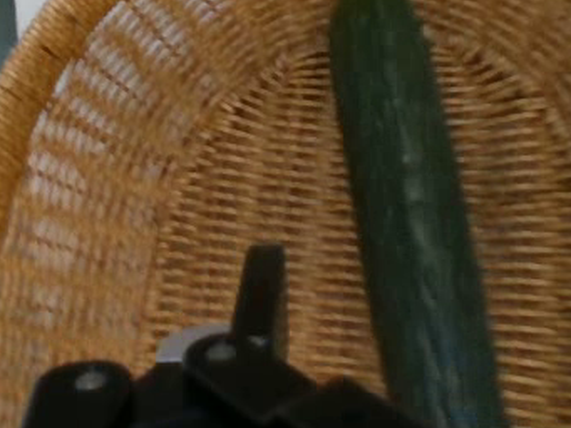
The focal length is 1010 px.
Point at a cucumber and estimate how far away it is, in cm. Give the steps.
Location: (419, 261)
Opposite edges: (355, 214), (463, 195)
Size in pixels = √((463 − 355)² + (214 − 195)²) = 110 px
Actual size ≈ 3.7 cm
Depth = focal length × actual size ÷ size in pixels = 1010 × 3.7 ÷ 110 = 34.0 cm
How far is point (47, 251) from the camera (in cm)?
38.9
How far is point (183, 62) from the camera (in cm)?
41.1
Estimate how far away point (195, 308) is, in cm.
39.1
